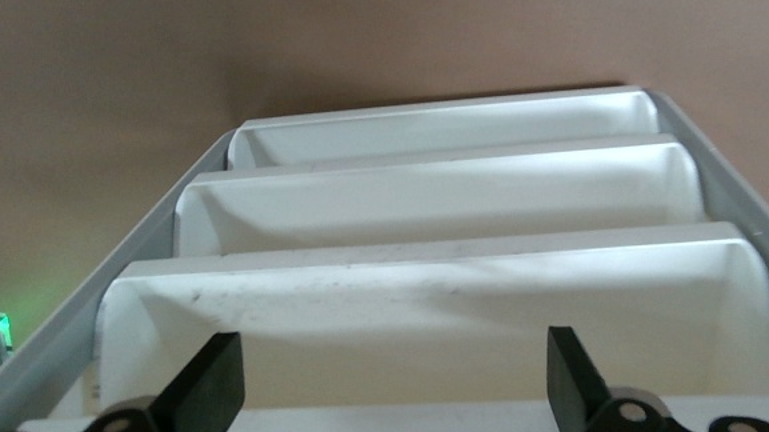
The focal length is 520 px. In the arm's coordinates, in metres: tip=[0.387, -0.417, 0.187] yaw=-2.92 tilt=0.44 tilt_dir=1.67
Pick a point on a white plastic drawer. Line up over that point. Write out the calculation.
White plastic drawer: at (395, 131)
Where the gripper would land: (409, 250)
Gap right in the picture ≈ -0.021 m
Gap up in the picture ≈ -0.018 m (measured in the arm's xy plane; from this camera angle, the point appears above the landing spot)
Picture right, in the arm's axes = (cos(yaw), sin(yaw)) = (cos(-2.92), sin(-2.92)) = (-0.976, -0.220)
Picture up, in the arm's axes = (-sin(yaw), cos(yaw)) = (0.220, -0.976)
Move = gap right × picture right + gap up × picture up = -0.021 × (-0.976, -0.220) + (-0.018) × (0.220, -0.976) = (0.017, 0.022) m
New position = tip + move = (0.387, -0.417) + (0.017, 0.022) = (0.404, -0.395) m
Distance to move = √(0.017² + 0.022²) = 0.028 m
Lined up before the move (within 0.02 m)? 0.028 ≥ 0.02, so no
